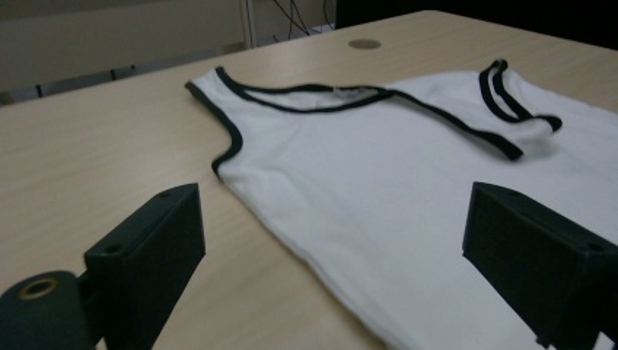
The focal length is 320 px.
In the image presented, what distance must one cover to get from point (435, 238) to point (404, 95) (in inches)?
6.97

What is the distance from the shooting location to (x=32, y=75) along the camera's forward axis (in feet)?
1.89

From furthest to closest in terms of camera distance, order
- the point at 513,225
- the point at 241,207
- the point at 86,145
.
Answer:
1. the point at 86,145
2. the point at 241,207
3. the point at 513,225

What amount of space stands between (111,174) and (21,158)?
9.4 cm

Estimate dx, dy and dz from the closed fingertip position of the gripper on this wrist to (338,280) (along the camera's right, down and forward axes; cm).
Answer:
(0.6, 4.9, 5.5)

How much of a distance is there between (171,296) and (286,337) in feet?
0.30

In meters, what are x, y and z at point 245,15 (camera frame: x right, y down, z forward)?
(-0.151, -0.381, 0.751)

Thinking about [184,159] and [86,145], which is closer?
[184,159]

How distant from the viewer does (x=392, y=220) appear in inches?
7.95

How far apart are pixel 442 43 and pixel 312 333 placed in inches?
18.47

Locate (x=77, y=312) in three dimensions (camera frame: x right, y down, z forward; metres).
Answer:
(-0.038, 0.023, 0.052)

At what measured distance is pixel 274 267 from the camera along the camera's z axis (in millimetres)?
182

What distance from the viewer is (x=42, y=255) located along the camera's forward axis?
0.629ft

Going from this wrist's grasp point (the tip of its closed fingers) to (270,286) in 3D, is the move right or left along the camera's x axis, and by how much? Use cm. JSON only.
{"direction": "left", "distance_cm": 3.1}

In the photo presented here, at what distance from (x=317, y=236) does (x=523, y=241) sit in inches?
5.02

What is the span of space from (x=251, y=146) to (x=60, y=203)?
14.4 centimetres

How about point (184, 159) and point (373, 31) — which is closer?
point (184, 159)

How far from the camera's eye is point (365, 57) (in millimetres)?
436

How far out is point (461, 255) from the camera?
181mm

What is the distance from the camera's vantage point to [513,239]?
0.255 feet

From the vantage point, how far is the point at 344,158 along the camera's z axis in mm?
256

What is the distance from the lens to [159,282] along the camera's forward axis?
0.235 ft

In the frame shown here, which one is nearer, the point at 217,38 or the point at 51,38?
the point at 51,38

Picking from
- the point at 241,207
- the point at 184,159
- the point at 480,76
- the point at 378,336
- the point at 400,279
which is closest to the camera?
the point at 378,336

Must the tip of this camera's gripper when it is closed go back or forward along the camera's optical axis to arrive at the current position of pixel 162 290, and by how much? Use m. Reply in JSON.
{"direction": "back", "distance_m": 0.041}

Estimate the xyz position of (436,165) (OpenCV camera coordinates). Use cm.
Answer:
(9.9, -0.8, 24.5)

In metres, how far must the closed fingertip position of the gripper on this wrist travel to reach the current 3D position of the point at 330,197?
0.10
